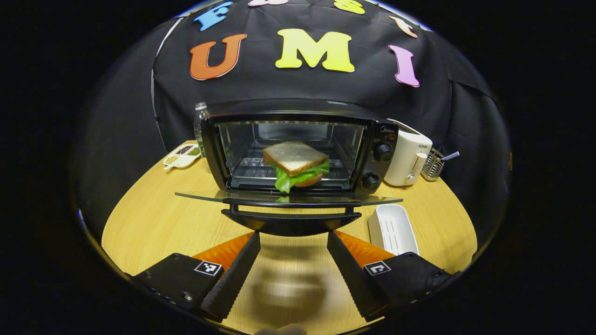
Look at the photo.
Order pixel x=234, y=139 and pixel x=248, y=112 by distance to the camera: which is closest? Pixel x=248, y=112, by the look of it.
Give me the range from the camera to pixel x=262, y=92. About 56 cm from the camera.
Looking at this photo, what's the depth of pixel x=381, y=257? It's about 8 cm away.
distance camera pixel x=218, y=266 It's about 7 cm away.
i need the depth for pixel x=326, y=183 Close to 29 cm.
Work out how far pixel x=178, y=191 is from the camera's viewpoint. It's about 31 cm away.
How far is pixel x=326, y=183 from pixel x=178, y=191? They're about 39 cm apart.
